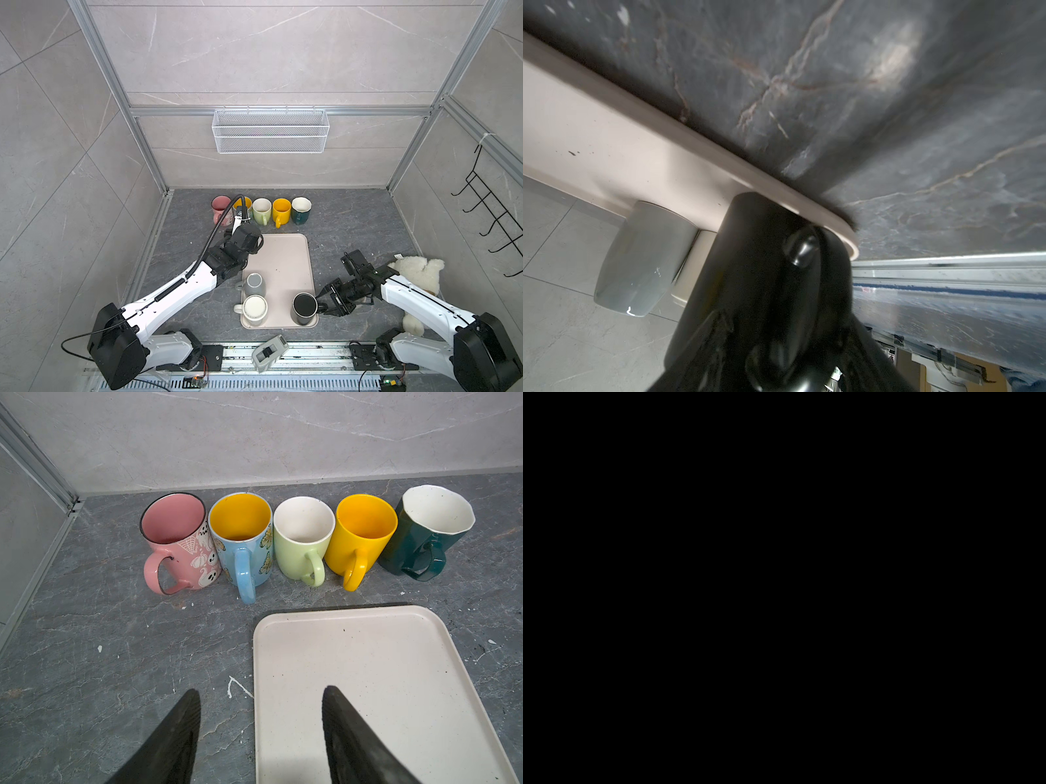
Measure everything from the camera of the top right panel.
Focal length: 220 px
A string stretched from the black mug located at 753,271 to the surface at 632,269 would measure eighteen centimetres.
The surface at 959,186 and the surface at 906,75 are five centimetres apart.
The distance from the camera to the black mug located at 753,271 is eleven centimetres.
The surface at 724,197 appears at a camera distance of sixteen centimetres.
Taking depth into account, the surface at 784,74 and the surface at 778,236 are eight centimetres apart.
